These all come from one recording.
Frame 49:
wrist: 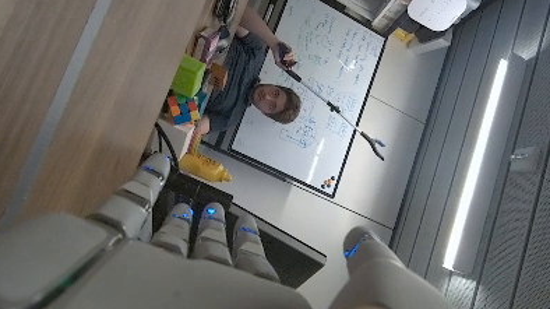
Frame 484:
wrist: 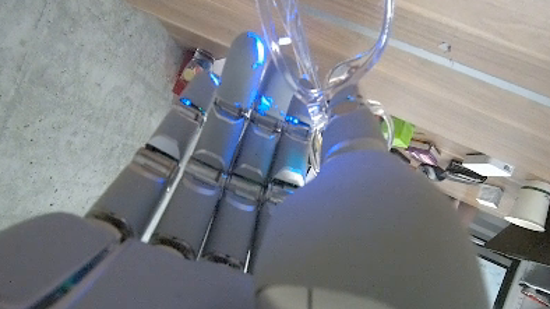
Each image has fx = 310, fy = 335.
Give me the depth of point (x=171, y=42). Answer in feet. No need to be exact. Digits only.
3
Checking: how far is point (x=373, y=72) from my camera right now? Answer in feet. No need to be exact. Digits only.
2
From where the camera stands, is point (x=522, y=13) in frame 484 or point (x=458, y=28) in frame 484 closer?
point (x=522, y=13) in frame 484
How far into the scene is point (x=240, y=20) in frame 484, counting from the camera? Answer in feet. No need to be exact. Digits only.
2
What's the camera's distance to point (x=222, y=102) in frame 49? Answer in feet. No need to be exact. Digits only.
5
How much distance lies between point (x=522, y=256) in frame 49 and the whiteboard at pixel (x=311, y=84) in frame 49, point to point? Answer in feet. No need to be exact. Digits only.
5
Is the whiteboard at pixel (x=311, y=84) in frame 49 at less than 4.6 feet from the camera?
no
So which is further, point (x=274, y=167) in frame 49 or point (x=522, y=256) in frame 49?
point (x=274, y=167) in frame 49
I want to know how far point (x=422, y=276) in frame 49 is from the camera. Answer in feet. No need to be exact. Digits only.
6
